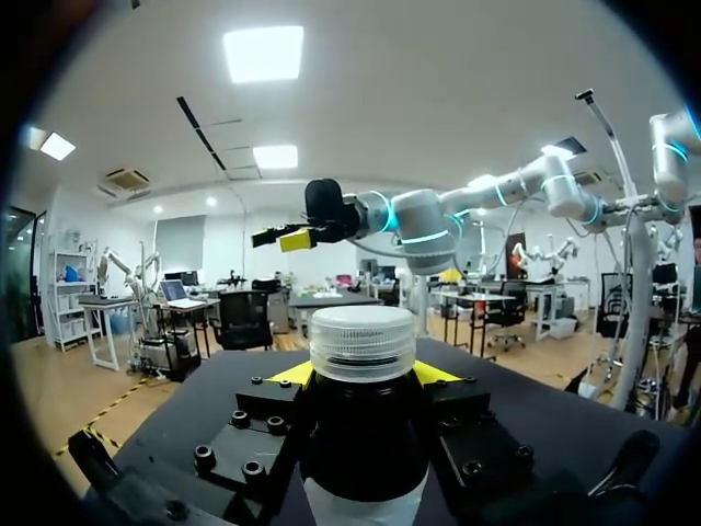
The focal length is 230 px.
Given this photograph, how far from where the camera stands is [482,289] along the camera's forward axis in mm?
3774

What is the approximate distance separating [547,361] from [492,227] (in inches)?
151.05

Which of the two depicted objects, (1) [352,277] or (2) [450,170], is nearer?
(2) [450,170]

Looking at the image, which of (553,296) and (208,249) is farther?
(208,249)

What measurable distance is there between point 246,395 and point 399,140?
8.955 ft

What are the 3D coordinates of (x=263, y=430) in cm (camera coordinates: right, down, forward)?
(-3.8, 6.4, 7.1)

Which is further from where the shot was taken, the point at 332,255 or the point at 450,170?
the point at 332,255

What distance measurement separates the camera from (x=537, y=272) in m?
4.270

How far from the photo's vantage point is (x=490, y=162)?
8.537ft

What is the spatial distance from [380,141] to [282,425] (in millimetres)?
2724

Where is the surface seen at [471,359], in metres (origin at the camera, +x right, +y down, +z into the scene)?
(0.296, 0.233, 0.526)

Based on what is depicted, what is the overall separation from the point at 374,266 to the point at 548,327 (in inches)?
141.61

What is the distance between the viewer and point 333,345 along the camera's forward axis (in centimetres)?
9.4

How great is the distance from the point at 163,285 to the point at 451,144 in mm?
3345

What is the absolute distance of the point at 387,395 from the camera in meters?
0.091

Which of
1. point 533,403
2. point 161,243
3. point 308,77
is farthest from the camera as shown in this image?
point 161,243

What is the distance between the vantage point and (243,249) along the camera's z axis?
3997 mm

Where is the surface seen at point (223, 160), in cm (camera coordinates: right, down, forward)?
(-163.2, -134.2, 224.8)

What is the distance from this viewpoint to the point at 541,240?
4.444m

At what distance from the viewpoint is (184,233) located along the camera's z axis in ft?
12.189

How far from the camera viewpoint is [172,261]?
3.632 metres

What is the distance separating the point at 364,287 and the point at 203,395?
4.389 meters

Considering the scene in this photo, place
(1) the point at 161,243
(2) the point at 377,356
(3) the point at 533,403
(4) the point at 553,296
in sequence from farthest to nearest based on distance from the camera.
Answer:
(1) the point at 161,243, (4) the point at 553,296, (3) the point at 533,403, (2) the point at 377,356
